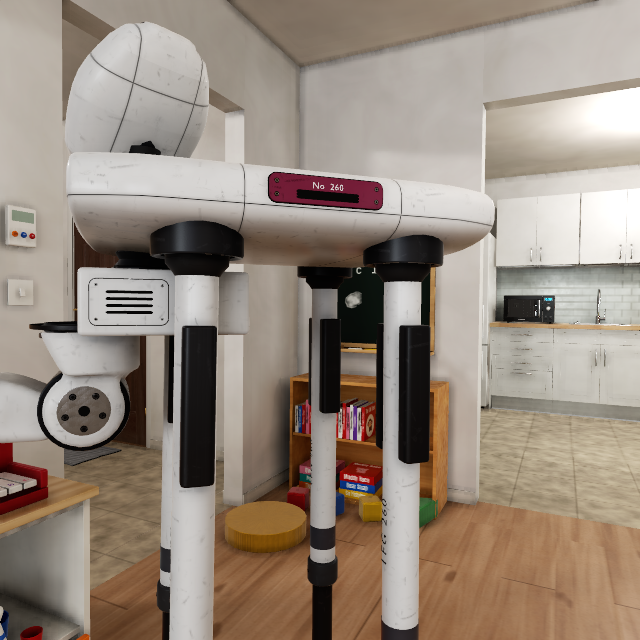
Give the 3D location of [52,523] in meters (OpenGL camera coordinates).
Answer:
(-0.645, -0.491, -1.209)

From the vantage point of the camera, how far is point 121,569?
2018 millimetres

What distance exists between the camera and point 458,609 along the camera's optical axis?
1773 millimetres

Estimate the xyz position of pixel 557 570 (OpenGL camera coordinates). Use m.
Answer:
(0.967, -1.020, -2.043)

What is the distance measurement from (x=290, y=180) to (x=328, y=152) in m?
2.67

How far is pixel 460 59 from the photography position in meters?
2.70

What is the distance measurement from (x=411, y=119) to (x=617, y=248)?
10.674 ft

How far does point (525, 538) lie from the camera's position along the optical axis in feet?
7.62

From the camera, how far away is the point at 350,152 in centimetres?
298.4

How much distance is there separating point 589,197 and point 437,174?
10.200 feet

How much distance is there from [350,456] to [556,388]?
2941mm

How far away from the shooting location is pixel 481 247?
2713 millimetres

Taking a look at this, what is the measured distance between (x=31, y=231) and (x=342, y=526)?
6.055 ft

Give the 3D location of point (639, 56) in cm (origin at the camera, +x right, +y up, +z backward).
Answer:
(149.4, 123.2, -234.4)

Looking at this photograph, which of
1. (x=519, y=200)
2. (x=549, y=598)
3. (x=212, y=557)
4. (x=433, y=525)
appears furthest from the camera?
(x=519, y=200)

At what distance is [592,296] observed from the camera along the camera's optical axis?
5.34m

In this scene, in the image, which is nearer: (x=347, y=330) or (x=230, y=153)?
(x=230, y=153)

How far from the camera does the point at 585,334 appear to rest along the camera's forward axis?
487.3cm

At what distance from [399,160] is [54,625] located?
257.2cm

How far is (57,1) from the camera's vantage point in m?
1.63

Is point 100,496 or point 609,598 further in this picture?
point 100,496

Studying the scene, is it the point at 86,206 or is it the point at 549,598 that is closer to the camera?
the point at 86,206

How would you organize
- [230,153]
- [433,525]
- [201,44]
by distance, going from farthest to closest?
[230,153] → [433,525] → [201,44]
